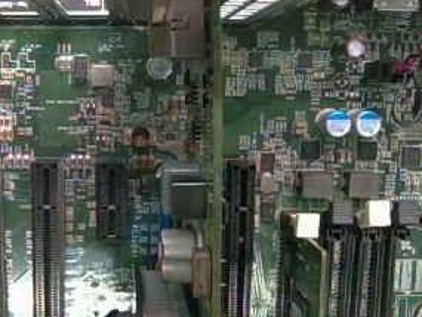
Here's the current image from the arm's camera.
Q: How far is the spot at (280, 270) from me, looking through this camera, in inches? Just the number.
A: 8
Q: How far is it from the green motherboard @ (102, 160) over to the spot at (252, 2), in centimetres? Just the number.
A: 7
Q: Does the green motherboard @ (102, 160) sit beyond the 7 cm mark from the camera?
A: yes
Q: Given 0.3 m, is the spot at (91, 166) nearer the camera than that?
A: yes
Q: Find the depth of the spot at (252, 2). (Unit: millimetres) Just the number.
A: 138
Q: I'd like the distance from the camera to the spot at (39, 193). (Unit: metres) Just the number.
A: 0.18
